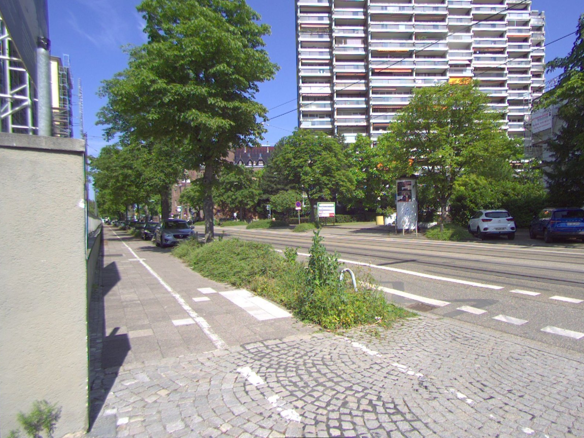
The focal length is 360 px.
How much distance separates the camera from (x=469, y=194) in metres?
27.5

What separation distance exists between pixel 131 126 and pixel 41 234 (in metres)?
14.0

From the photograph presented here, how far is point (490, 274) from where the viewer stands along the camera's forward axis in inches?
323

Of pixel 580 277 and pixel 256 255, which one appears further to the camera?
pixel 256 255

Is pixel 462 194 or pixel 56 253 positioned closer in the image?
pixel 56 253

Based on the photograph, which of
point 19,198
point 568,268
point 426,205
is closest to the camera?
point 19,198

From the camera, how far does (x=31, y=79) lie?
2.62 metres

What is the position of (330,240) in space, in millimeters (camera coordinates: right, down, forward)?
(2118, 1136, 19672)

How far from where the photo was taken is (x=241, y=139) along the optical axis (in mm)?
13871

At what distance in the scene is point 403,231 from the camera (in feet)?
81.2

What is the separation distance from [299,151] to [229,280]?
101 ft

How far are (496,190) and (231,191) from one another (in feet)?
154

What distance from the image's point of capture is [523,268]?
8.71 meters

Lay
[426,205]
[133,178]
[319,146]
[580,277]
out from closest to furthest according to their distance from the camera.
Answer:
[580,277], [133,178], [426,205], [319,146]

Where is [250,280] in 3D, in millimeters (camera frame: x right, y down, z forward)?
(-885, 1304, 7934)

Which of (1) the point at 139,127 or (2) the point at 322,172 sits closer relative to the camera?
(1) the point at 139,127

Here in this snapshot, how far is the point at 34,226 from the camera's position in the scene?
2423 mm

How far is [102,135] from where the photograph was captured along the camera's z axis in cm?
2491

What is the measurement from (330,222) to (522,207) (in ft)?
76.3

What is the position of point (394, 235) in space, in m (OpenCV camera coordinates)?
(6.53, 1.01, 22.40)

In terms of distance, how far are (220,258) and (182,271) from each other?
45.4 inches

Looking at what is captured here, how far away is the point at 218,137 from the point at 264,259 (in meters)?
6.81

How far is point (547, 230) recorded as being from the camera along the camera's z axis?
52.6ft
